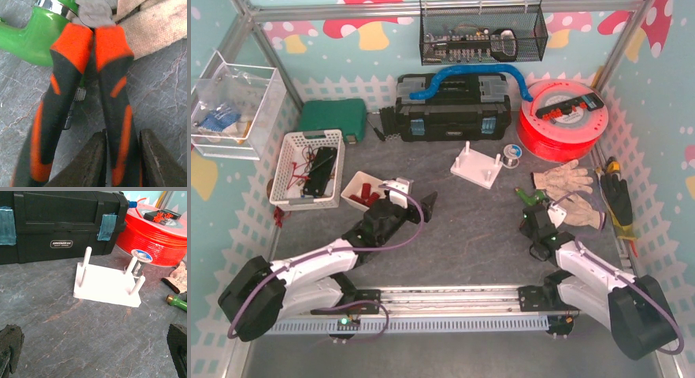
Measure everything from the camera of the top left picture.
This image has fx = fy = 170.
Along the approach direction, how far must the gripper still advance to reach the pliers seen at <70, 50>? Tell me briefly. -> The pliers seen at <70, 50>: 0.006 m.
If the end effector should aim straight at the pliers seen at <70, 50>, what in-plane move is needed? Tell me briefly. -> Go 0.023 m left and 0.049 m up.
